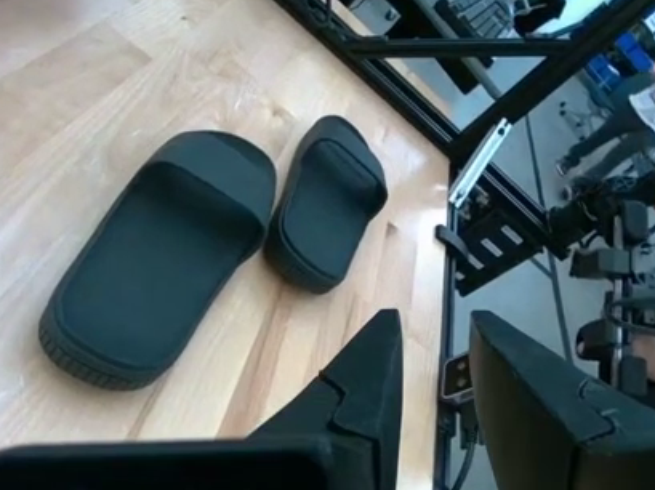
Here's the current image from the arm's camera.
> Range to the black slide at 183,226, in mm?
345 mm.
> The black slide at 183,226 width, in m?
It measures about 0.081 m.
